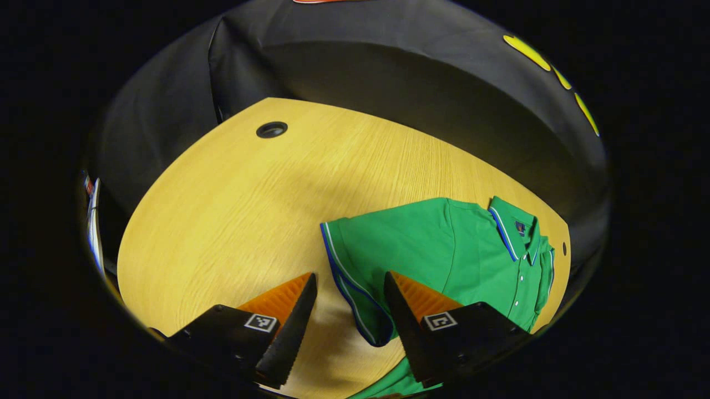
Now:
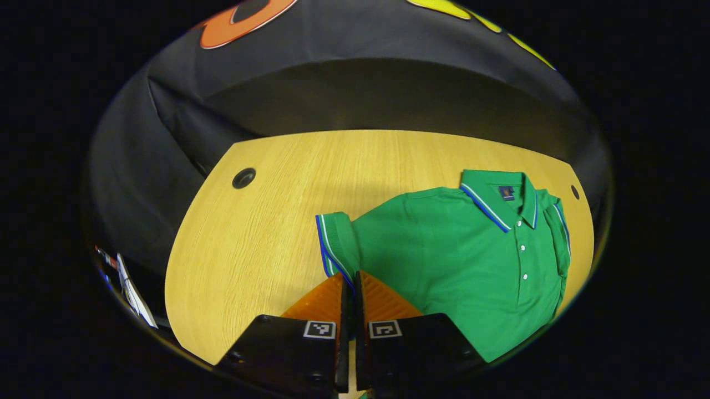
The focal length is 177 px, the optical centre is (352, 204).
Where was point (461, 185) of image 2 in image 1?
[490, 208]
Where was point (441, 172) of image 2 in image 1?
[474, 191]
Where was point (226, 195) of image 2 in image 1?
[245, 141]
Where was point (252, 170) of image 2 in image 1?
[283, 125]
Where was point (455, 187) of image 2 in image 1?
[484, 208]
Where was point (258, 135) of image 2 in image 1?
[297, 97]
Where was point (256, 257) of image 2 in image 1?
[259, 219]
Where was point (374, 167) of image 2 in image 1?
[417, 164]
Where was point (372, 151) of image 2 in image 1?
[417, 149]
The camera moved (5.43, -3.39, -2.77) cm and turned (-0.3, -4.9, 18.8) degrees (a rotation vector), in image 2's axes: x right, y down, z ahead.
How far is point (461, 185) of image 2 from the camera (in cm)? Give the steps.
In image 1: (490, 208)
Lens distortion: too large to triangulate
Depth by eye ≈ 21.8 cm
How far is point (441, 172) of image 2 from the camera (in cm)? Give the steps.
In image 1: (474, 191)
Lens distortion: too large to triangulate
Depth by eye ≈ 24.1 cm
